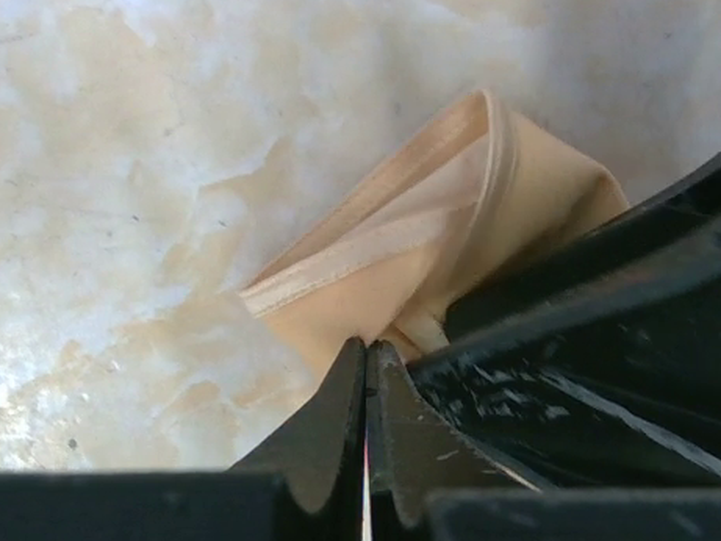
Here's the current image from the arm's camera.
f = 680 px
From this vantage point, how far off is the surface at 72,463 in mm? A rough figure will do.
187 millimetres
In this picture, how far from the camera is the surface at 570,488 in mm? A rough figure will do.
125 millimetres
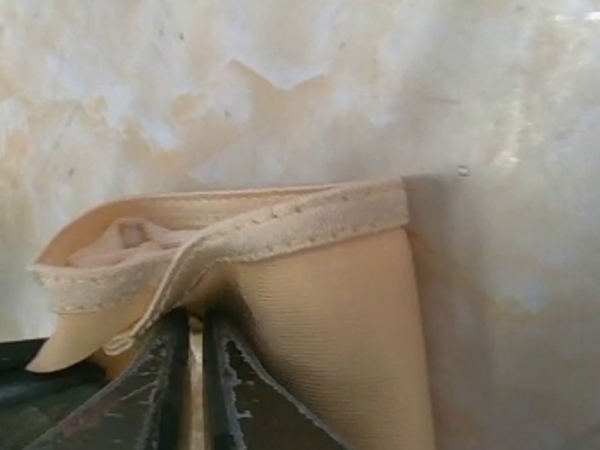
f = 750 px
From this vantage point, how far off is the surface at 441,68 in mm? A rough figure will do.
116 millimetres
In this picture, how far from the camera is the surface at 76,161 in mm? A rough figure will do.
205 millimetres
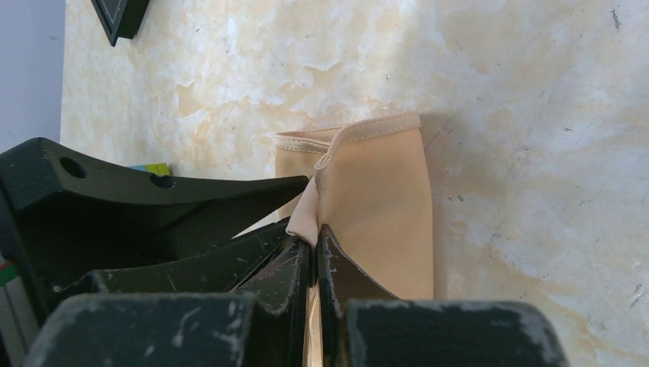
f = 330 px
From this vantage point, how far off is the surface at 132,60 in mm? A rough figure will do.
340 millimetres
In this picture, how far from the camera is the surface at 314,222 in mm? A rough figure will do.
125 millimetres
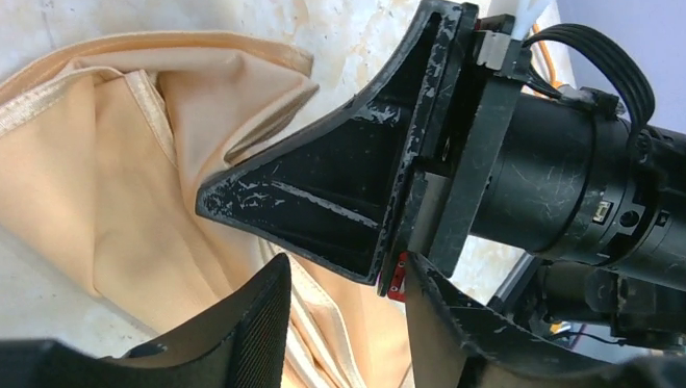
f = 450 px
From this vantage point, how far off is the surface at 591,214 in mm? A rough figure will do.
146 millimetres
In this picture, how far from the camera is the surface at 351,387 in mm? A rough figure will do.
263 millimetres
